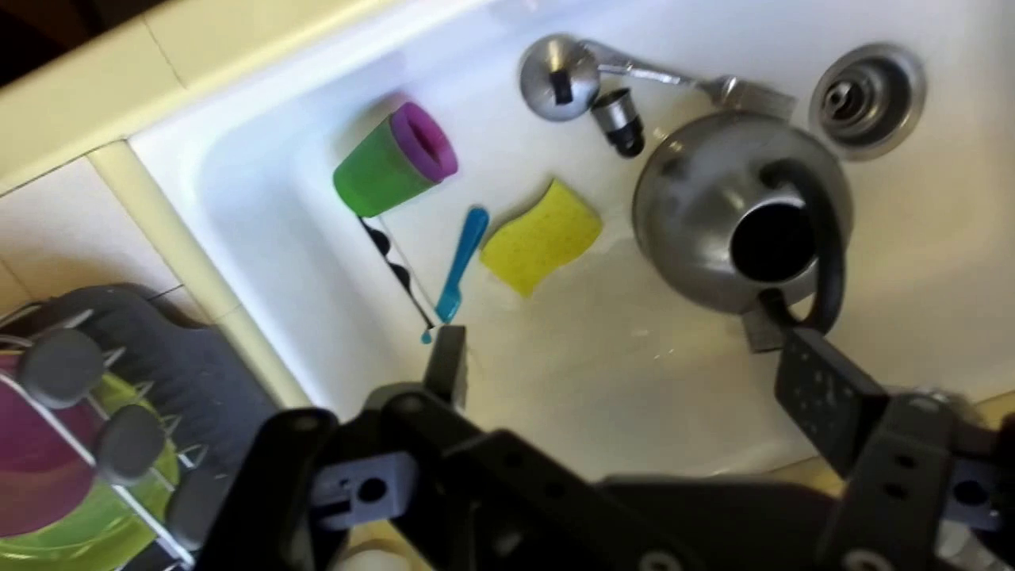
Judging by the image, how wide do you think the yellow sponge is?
0.069 metres

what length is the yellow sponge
0.118 metres

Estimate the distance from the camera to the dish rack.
0.452 metres

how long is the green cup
0.112 metres

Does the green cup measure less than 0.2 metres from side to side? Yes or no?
yes

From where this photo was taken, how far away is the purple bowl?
0.412 metres

